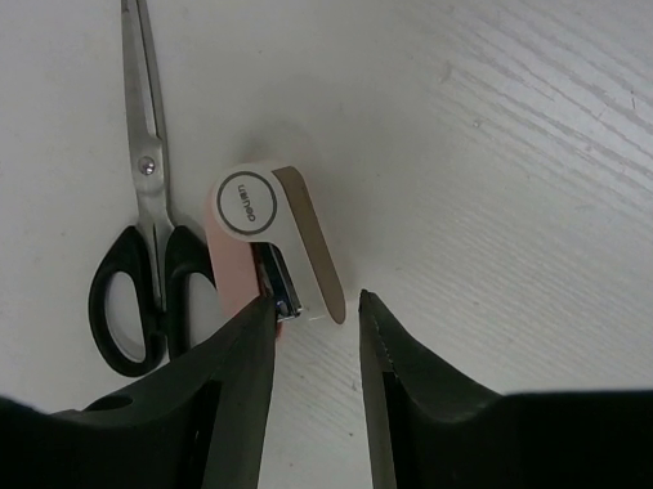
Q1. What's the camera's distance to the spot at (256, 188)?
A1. It's 16.4 centimeters away.

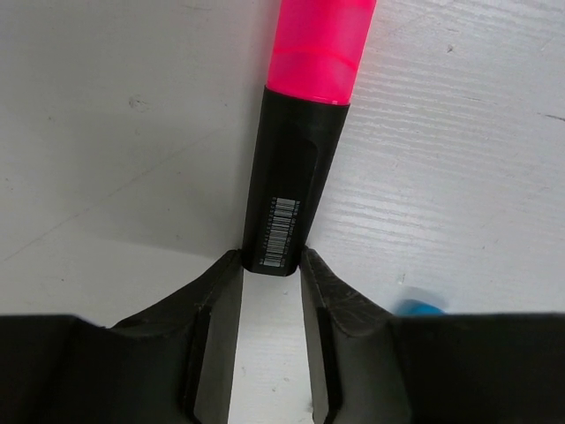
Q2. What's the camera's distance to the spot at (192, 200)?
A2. It's 13.4 centimeters away.

